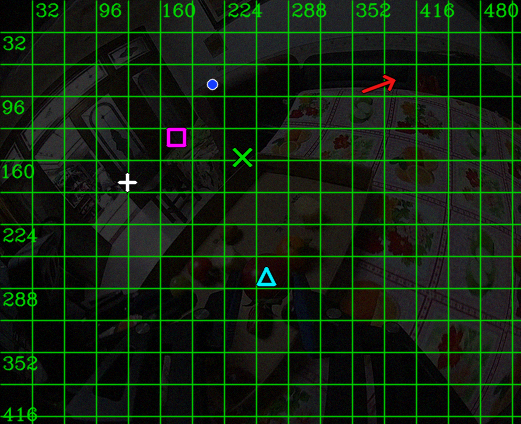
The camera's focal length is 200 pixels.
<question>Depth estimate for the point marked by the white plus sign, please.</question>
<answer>2394 millimeters.</answer>
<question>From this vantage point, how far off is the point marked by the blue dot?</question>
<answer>1007 millimeters.</answer>
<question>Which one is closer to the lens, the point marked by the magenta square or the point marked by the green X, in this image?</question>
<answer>The point marked by the green X.</answer>
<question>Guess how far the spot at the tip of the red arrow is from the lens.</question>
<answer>819 millimeters.</answer>
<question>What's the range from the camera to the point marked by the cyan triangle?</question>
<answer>112 millimeters.</answer>
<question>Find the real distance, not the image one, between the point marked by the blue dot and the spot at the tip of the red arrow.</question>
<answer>1150 millimeters.</answer>
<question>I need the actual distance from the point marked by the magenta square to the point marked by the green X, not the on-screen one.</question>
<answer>2111 millimeters.</answer>
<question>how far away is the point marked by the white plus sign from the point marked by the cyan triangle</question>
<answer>3117 millimeters.</answer>
